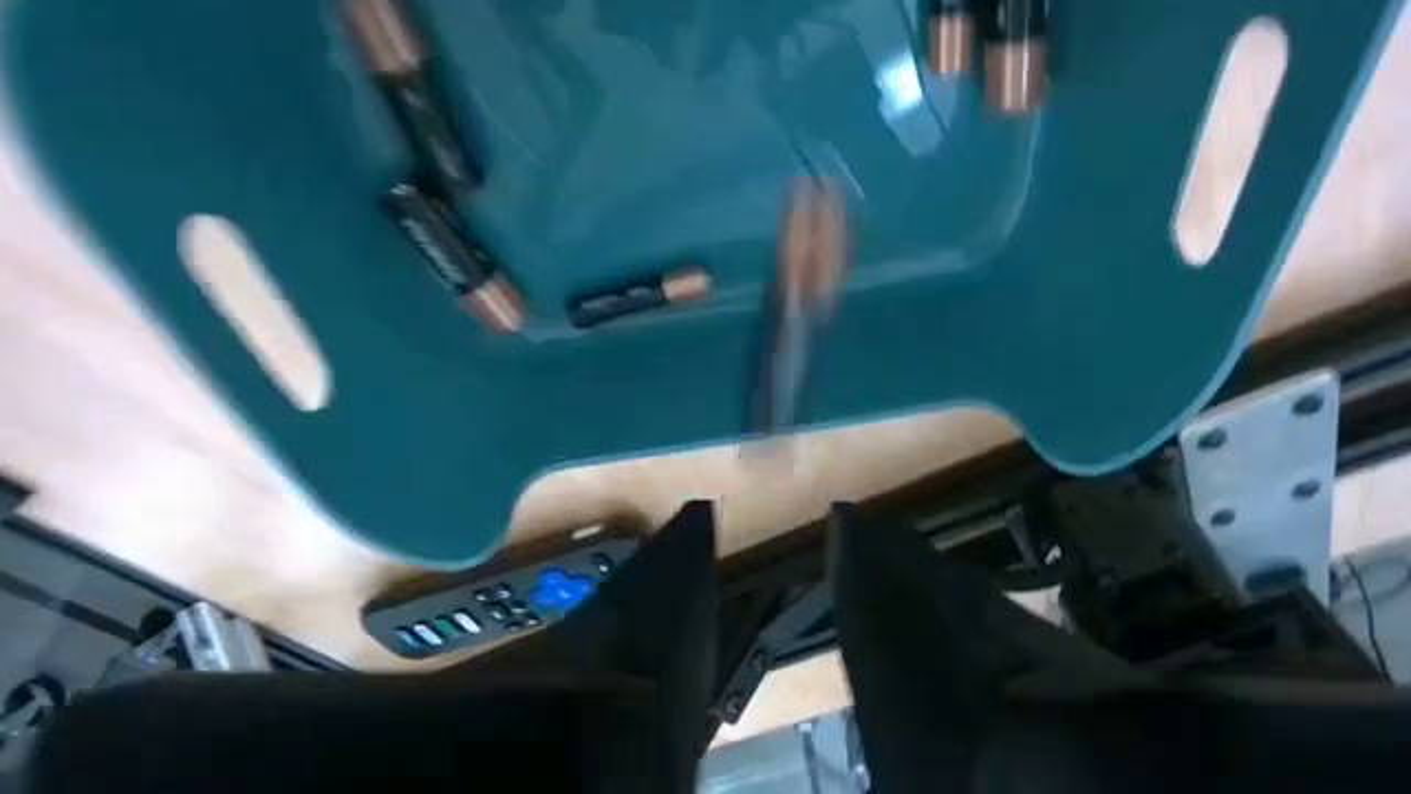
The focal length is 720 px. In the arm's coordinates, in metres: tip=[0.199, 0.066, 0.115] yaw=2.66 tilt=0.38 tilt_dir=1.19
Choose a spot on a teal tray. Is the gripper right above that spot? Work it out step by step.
Teal tray: at (640, 393)
Spot straight below the gripper: (733, 171)
Error right in the image ≈ -0.028 m
Error up in the image ≈ -0.062 m
Image right, in the arm's axes = (cos(yaw), sin(yaw)) = (cos(2.66), sin(2.66)) = (-0.886, 0.463)
Image up, in the arm's axes = (-sin(yaw), cos(yaw)) = (-0.463, -0.886)
Move = error right * image right + error up * image up = -0.028 * (-0.886, 0.463) + (-0.062) * (-0.463, -0.886) = (0.054, 0.042) m
Goal = tip + move = (0.199, 0.066) + (0.054, 0.042) = (0.253, 0.108) m
Distance to move = sqrt(0.054^2 + 0.042^2) = 0.068 m
Lined up (within 0.02 m)? 0.068 >= 0.02, so no
